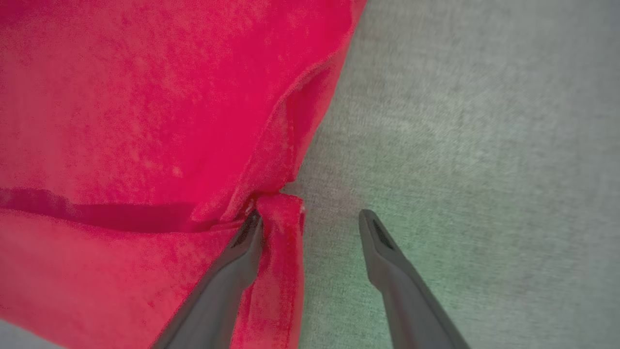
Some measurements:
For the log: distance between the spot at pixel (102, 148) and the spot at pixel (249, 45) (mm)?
84 millimeters
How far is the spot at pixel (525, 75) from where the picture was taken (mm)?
102 millimeters
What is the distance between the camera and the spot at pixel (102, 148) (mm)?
110 millimeters
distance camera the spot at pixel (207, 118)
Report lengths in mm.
106 millimeters
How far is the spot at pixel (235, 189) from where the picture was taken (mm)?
100 millimeters
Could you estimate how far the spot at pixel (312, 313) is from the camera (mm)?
109 millimeters
